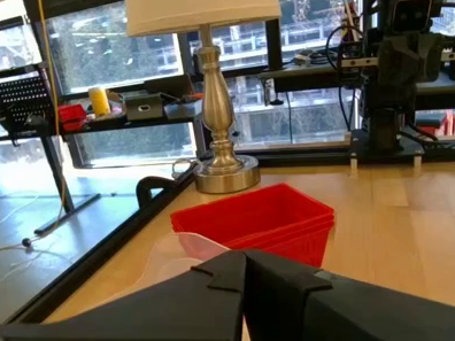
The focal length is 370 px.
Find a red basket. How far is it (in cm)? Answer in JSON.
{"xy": [293, 233], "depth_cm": 38.3}
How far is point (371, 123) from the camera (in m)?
0.705
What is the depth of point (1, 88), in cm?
239.9
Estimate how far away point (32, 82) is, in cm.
232.8
